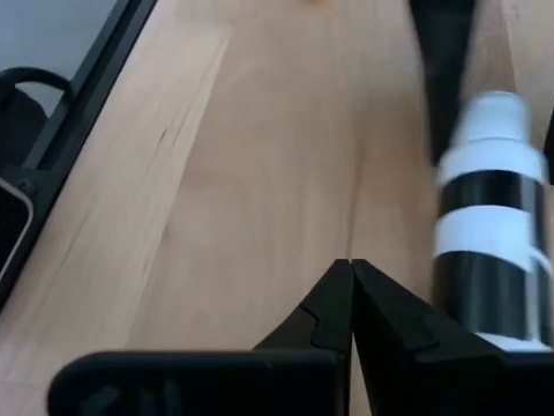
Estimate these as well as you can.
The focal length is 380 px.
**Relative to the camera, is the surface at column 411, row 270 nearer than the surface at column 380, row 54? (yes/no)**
Yes.

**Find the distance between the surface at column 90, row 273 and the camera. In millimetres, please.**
129 mm.

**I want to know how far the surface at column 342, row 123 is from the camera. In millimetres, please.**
156 mm.

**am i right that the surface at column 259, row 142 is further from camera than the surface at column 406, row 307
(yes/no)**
Yes.

